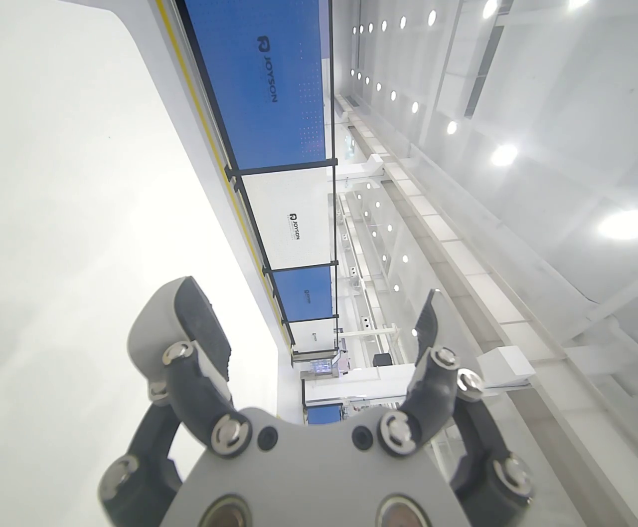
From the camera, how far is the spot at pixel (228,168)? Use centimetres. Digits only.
219.0
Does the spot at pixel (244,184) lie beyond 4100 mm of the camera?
No.
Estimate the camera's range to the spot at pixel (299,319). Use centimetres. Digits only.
397.7
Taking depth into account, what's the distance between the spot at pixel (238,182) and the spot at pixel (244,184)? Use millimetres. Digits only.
59
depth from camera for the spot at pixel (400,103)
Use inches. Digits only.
245.8
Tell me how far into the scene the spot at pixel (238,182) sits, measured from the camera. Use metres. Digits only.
2.198
